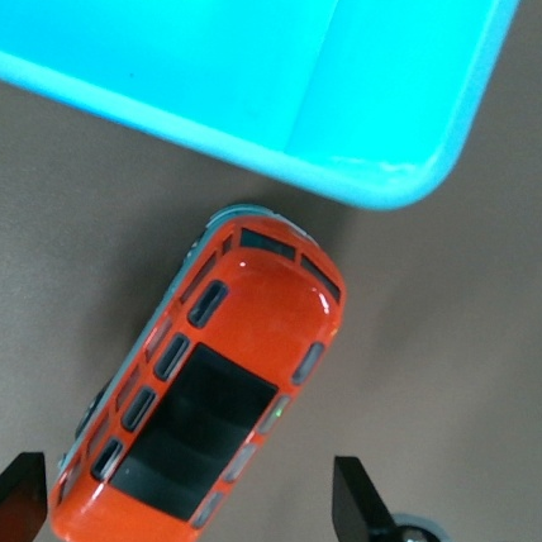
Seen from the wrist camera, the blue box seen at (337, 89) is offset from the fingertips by 45 mm right.
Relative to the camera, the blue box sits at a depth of 149 mm.
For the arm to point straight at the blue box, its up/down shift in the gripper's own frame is 121 mm up.
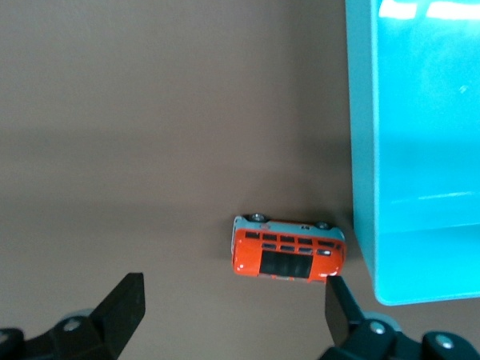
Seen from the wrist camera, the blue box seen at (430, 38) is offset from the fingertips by 177 mm right.
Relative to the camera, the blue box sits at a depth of 293 mm.
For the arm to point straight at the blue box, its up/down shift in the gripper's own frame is 169 mm up.
